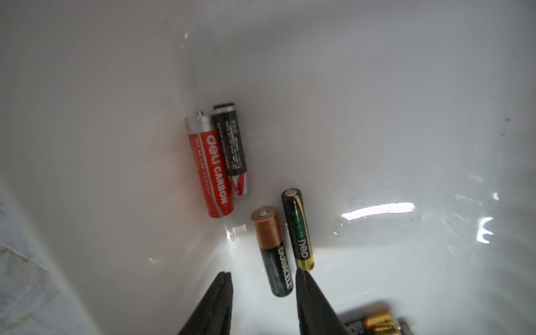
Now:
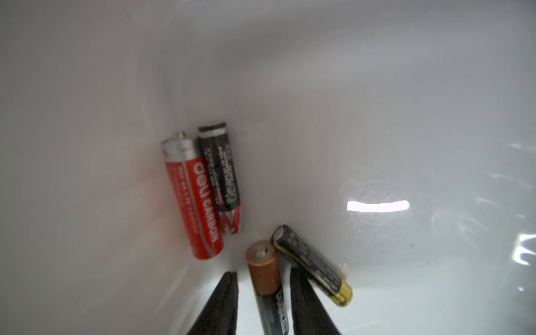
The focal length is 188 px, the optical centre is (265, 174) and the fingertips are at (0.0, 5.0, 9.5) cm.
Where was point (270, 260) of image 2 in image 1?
[270, 217]
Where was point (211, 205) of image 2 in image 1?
[221, 171]
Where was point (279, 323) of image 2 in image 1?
[283, 277]
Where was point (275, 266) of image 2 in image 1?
[275, 224]
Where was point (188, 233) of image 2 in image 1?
[204, 194]
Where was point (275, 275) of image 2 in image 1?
[277, 232]
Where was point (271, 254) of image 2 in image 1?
[271, 213]
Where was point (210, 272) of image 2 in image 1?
[223, 233]
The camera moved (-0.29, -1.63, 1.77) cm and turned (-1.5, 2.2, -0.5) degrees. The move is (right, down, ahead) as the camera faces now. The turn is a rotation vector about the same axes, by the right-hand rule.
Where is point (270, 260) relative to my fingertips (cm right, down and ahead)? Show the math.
Same point in image 1: (270, 217)
Lens distortion: small
With the camera's turn undone = (270, 217) rotated by (1.5, -2.2, 0.5) degrees = (262, 212)
Shift in y = 212 - 260 = -48 px
Pixels from centre = 212 - 174 = 38 px
Depth = (focal length * move down - pixels from centre * move ahead) / shift = (188 * (-1.63) - 38 * 1.77) / (-48) = (-306.44 - 67.26) / (-48) = -373.7 / (-48) = 7.8 cm
Right of the camera ~ 0.2 cm
Down from the camera ~ 3.3 cm
From the fingertips = (right, down, depth) - fingertips = (0.2, 3.3, 7.8) - (0.0, 5.0, 9.5) = (0.2, -1.7, -1.7) cm
Between the fingers? no
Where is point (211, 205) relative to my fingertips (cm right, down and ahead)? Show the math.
Same point in image 1: (221, 171)
Lens distortion: small
With the camera's turn undone = (221, 171) rotated by (1.5, -2.2, 0.5) degrees = (213, 166)
Shift in y = 166 - 205 = -39 px
Pixels from centre = 166 - 174 = -8 px
Depth = (focal length * move down - pixels from centre * move ahead) / shift = (188 * (-1.63) - (-8) * 1.77) / (-39) = (-306.44 - (-14.16)) / (-39) = -292.28 / (-39) = 7.5 cm
Right of the camera = (x - centre x) * depth / focal length = (211 - 265) * 7.5 / 188 = -2.2 cm
Down from the camera = (y - centre y) * depth / focal length = (205 - 174) * 7.5 / 188 = 1.2 cm
From the fingertips = (right, down, depth) - fingertips = (-2.2, 1.2, 7.5) - (0.0, 5.0, 9.5) = (-2.2, -3.8, -2.0) cm
Between the fingers? no
